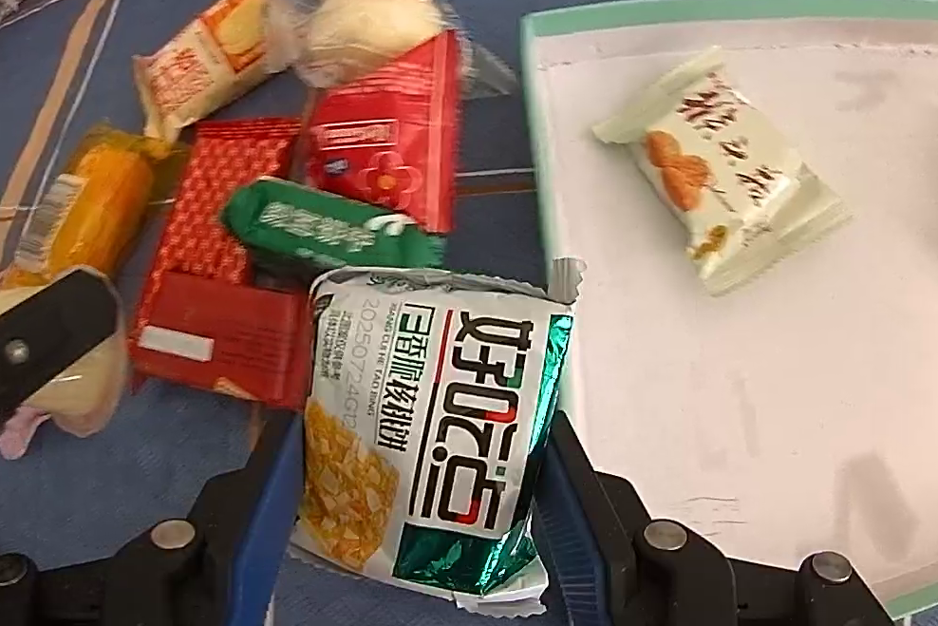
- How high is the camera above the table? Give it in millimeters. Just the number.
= 195
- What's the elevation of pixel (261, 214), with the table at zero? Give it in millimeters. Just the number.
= 43
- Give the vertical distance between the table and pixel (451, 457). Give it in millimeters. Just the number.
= 90
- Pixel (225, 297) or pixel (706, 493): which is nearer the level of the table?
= pixel (706, 493)
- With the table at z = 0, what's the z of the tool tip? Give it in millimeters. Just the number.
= 67
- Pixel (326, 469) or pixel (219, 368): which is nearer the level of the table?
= pixel (219, 368)
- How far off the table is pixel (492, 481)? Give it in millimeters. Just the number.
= 89
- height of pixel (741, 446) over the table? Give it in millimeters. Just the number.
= 0
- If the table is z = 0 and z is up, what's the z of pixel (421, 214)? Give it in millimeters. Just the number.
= 32
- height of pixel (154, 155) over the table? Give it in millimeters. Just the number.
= 17
